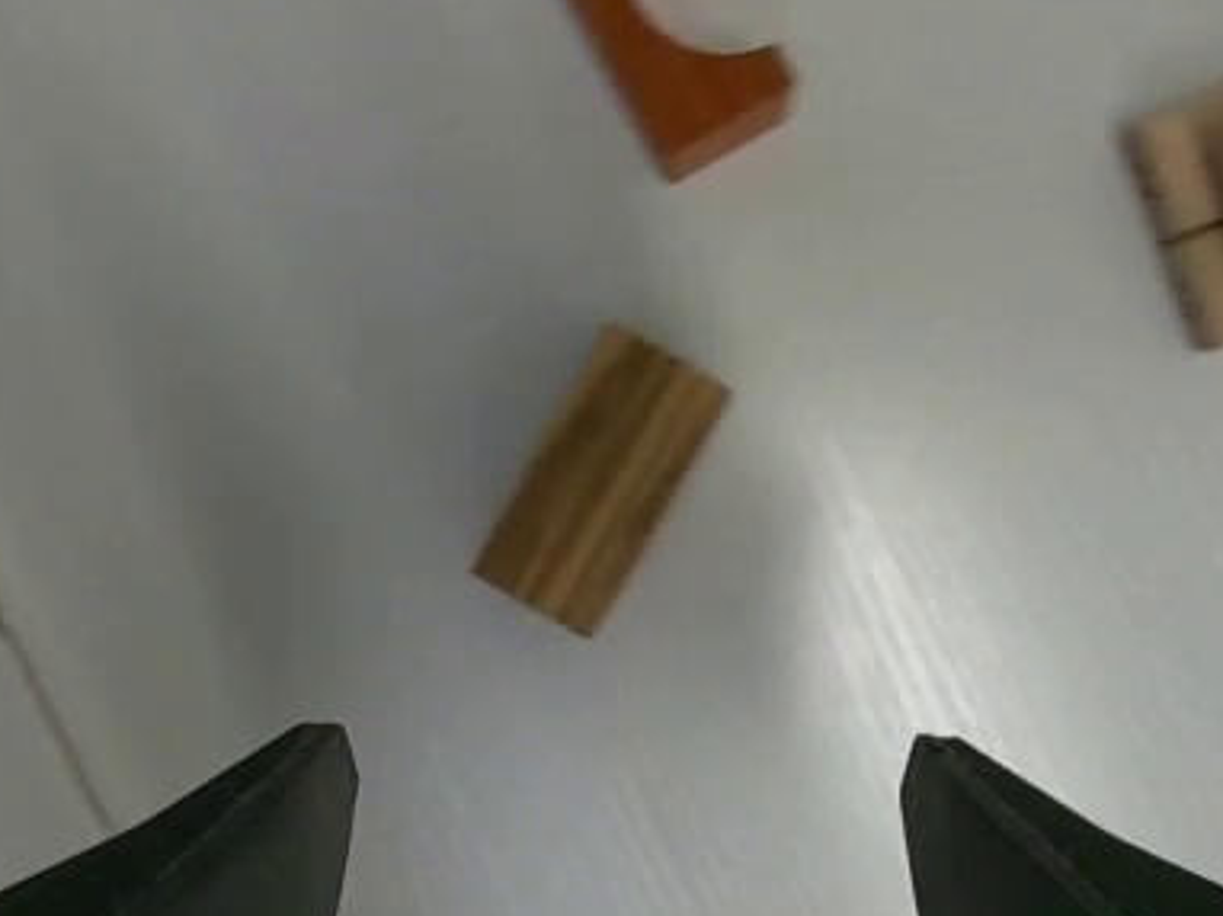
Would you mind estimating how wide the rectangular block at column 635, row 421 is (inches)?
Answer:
1.1 in
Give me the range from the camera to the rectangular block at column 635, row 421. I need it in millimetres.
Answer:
256 mm
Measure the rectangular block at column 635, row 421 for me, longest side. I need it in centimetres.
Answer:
5.8 cm
